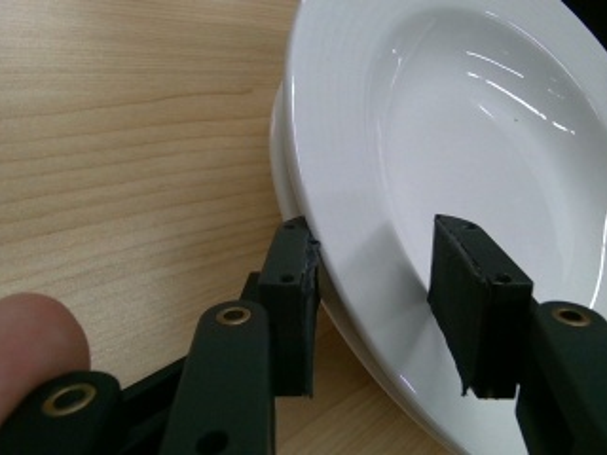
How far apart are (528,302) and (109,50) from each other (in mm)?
180

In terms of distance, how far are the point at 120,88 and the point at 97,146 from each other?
32mm

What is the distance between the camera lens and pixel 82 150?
145 millimetres

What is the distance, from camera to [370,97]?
130 millimetres

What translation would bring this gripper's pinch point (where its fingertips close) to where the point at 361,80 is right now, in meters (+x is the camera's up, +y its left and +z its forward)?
(0.053, 0.002, 0.013)

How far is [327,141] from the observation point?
105 millimetres

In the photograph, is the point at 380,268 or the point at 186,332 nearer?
the point at 380,268

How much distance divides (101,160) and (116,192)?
0.045ft

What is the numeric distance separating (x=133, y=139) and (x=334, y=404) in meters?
0.119

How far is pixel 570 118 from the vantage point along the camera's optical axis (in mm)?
191

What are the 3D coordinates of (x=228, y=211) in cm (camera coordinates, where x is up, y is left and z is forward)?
(0.6, 2.8, 16.0)

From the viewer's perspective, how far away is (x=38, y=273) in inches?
4.71

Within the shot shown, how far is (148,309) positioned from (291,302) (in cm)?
7.1

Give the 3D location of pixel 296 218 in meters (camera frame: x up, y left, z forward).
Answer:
(0.002, 0.001, 0.099)

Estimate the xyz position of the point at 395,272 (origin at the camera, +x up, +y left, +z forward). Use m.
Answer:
(-0.011, -0.022, 0.098)

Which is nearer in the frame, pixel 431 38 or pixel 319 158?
pixel 319 158

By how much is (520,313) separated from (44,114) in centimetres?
15.6

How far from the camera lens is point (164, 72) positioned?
18.3 centimetres

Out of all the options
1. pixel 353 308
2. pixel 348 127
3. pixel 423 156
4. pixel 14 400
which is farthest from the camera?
pixel 423 156

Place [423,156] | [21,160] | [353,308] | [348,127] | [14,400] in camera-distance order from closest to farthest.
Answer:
[14,400] → [353,308] → [348,127] → [21,160] → [423,156]

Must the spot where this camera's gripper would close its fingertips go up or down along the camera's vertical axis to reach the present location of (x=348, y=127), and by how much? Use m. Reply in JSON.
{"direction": "up", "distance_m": 0.035}

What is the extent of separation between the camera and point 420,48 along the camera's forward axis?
0.169 meters

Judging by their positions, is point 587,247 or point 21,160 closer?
point 21,160

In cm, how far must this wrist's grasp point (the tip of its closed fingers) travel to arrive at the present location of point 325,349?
5.2

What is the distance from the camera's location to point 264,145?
18.8 centimetres

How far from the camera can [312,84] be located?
4.33 inches

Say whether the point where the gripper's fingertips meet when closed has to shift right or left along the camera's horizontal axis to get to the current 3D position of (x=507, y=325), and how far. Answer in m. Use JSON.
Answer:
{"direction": "right", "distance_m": 0.016}
